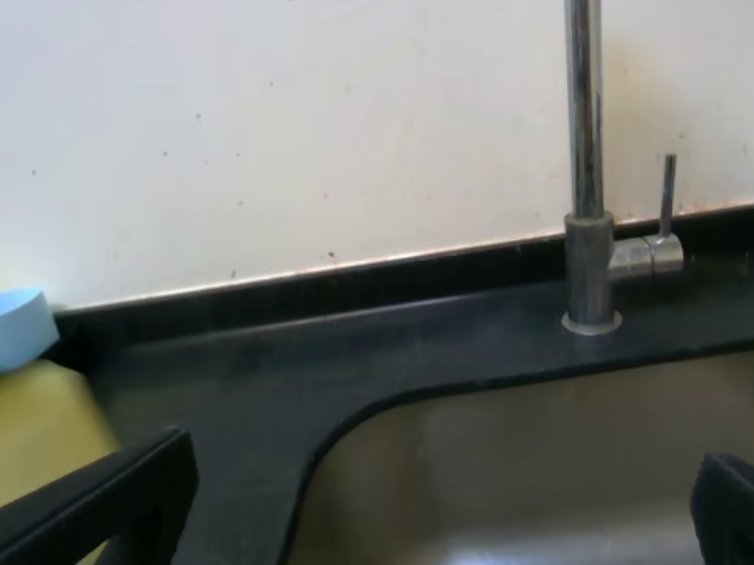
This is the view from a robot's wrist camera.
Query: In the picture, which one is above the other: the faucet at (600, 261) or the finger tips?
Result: the faucet at (600, 261)
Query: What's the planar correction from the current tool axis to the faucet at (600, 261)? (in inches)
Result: right 4.6, down 3.8
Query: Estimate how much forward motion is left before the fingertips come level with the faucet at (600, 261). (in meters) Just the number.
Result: 0.298
